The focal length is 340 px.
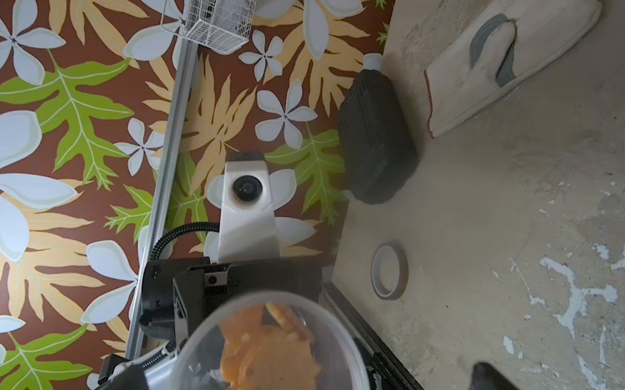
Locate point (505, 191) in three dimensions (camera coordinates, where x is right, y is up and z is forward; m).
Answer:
(0.235, 0.005, 0.422)

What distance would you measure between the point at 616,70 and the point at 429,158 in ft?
0.84

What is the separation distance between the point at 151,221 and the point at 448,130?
57.3 centimetres

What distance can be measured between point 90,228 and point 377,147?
569mm

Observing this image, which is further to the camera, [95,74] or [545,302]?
[95,74]

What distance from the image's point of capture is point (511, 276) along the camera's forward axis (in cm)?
39.9

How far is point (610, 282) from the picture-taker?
312mm

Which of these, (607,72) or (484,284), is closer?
(607,72)

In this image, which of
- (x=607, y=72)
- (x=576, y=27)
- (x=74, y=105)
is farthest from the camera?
(x=74, y=105)

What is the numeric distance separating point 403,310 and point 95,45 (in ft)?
2.29

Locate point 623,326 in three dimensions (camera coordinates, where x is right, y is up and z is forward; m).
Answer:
(0.265, -0.105, 0.299)

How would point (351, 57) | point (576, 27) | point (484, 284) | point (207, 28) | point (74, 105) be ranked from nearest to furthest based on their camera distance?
1. point (576, 27)
2. point (484, 284)
3. point (207, 28)
4. point (74, 105)
5. point (351, 57)

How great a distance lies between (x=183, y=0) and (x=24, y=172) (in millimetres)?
421

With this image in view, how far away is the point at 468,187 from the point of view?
478 mm

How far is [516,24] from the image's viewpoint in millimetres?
432

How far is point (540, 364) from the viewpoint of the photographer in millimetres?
356

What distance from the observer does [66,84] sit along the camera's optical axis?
0.61 m

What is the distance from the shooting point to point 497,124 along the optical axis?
449mm

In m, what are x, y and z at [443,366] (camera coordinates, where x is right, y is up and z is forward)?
(0.177, -0.217, 0.470)

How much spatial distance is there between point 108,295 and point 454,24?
31.67 inches

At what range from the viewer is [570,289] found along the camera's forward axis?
0.34 meters

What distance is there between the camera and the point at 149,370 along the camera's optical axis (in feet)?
0.91

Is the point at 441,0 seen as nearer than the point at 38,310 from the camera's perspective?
Yes
